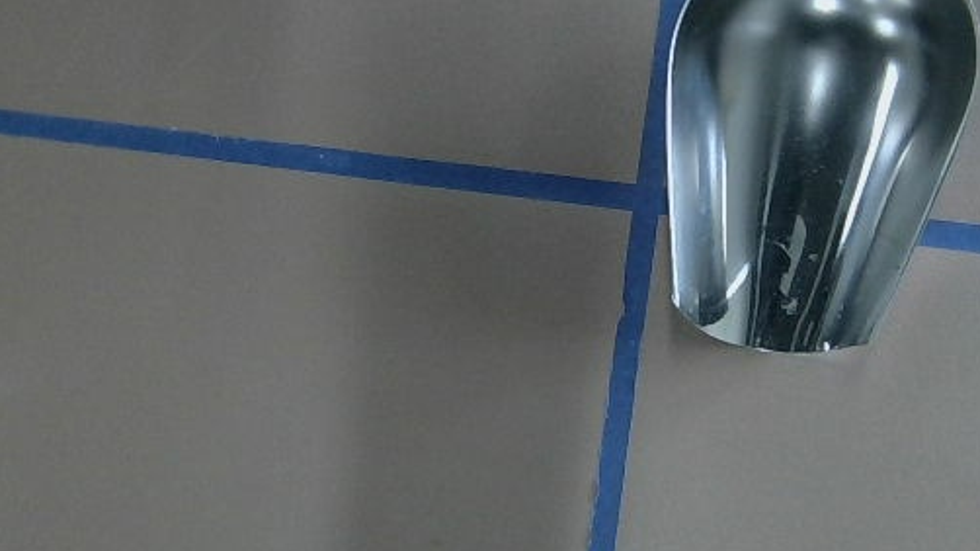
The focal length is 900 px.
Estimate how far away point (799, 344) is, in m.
0.31
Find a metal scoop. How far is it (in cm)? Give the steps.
Location: (822, 71)
Opposite edges: (670, 64), (975, 64)
Span in pixels = 975 − 670 = 305 px
Actual span ≈ 9.6 cm
Distance from the camera = focal length × actual span / span in pixels = 900 × 9.6 / 305 = 28.3 cm
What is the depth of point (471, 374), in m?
0.34
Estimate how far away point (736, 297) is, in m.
0.31
